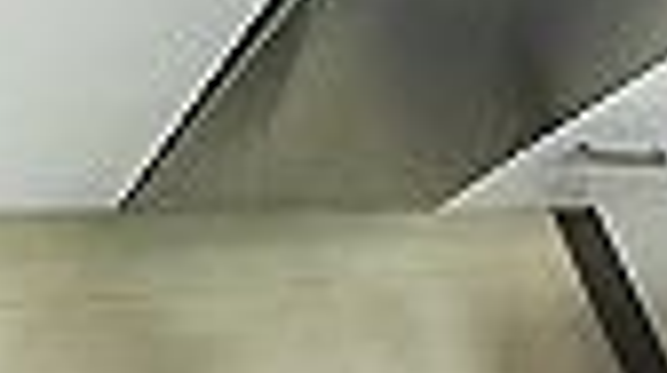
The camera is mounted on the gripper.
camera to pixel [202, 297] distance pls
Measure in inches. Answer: 45.1 in
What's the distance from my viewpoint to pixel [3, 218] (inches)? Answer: 40.5 in
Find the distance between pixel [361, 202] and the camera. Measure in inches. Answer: 49.7 in
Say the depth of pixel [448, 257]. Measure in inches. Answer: 58.9 in
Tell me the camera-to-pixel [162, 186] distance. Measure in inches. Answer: 39.2 in
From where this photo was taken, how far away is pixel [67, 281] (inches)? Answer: 40.8 in
